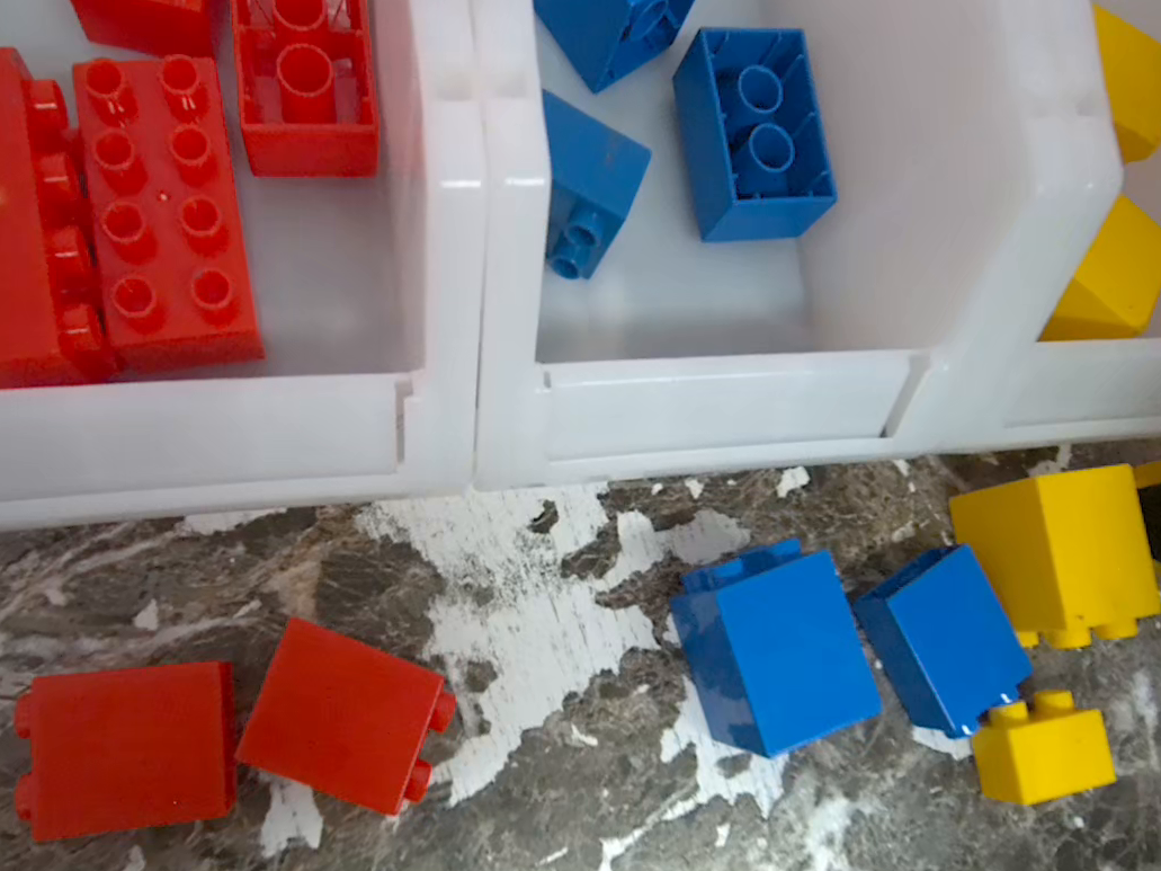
Is it true that the small yellow brick near x=1043, y=754 is anywhere but the right half of the image?
no
Hooking the small yellow brick near x=1043, y=754 and towing it rightward across the picture would take it which way, away from the centre or toward the centre?
away from the centre
